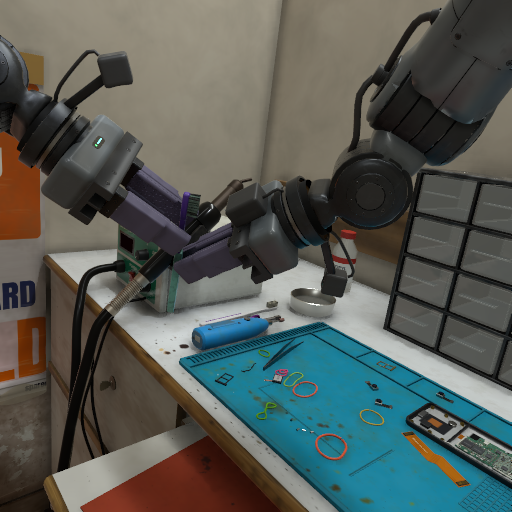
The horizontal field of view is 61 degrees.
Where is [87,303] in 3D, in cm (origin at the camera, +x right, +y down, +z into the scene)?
(-30.0, 8.5, 77.9)

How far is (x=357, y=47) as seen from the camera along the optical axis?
1.02 metres

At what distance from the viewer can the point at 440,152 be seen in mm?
347

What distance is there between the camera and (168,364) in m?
0.61

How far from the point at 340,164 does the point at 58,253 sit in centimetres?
82.4

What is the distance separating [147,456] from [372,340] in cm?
42.5

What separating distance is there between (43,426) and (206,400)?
0.79 m

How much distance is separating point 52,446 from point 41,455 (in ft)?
0.16

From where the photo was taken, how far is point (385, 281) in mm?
1018

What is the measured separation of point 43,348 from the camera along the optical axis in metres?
1.05

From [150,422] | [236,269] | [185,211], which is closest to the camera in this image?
[185,211]

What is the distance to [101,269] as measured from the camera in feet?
2.69

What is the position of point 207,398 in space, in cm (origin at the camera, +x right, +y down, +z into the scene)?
(-6.0, 17.6, 54.1)

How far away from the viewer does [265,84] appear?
124.1 centimetres

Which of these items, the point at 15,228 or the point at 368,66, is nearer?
the point at 15,228

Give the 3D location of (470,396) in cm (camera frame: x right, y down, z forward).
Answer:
(30.6, 20.0, 62.3)

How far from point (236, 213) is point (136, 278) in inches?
11.59

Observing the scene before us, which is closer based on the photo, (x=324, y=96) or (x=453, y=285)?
(x=453, y=285)

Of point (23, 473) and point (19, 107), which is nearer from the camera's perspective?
point (19, 107)

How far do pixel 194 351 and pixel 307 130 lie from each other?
2.422ft

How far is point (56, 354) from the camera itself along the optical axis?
3.325 ft

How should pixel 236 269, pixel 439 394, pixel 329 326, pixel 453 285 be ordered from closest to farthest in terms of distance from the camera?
pixel 439 394
pixel 453 285
pixel 329 326
pixel 236 269

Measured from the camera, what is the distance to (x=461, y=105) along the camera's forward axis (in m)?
0.32
